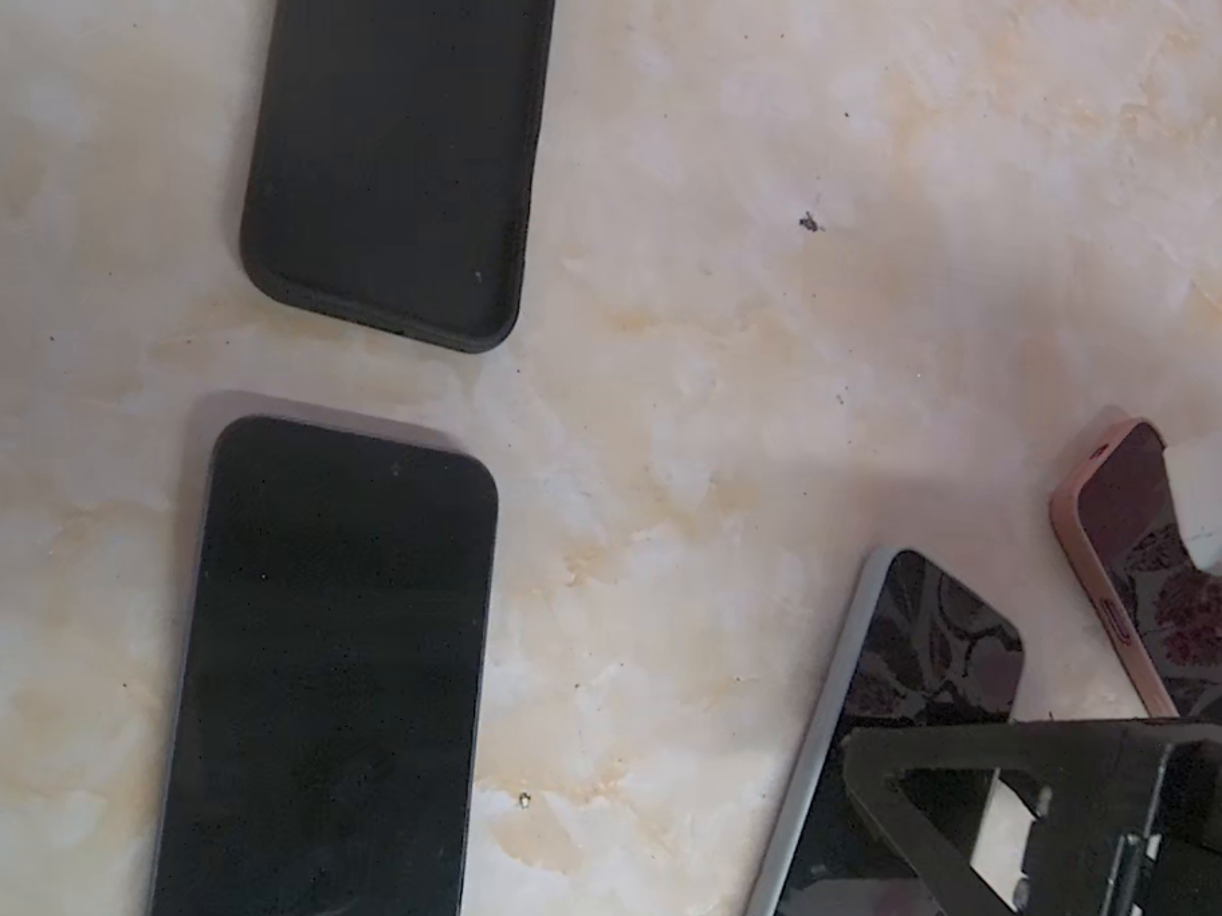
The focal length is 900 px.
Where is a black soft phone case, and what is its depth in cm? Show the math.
Location: (405, 48)
Opposite edges: (271, 37), (543, 78)
Apparent size = sqrt((543 - 271)**2 + (78 - 37)**2) = 275 px
Actual size ~ 7.7 cm
Distance = focal length * actual size / apparent size = 900 * 7.7 / 275 = 25.2 cm
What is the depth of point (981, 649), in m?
0.320
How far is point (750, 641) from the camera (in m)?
0.285
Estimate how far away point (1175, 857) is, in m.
0.198
